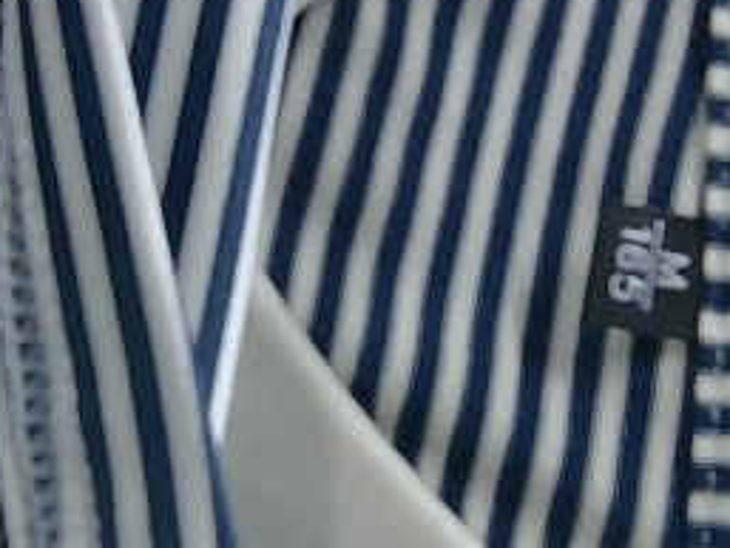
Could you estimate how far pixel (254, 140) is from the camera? 13.7 centimetres.
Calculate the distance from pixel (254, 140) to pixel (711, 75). 5.3 centimetres.
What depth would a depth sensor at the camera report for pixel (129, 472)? 12.8 centimetres.
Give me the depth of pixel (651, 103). 15.0 centimetres.
